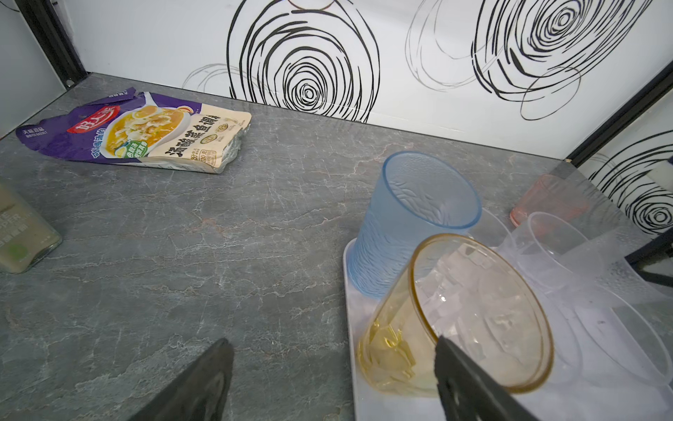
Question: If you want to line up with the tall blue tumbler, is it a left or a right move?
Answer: From what I can see, right.

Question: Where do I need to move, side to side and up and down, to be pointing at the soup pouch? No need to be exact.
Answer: 266 mm left and 37 mm up, roughly.

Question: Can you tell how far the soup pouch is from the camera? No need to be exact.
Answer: The soup pouch sits about 329 mm away.

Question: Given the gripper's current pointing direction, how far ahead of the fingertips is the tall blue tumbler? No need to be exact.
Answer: It's 84 mm.

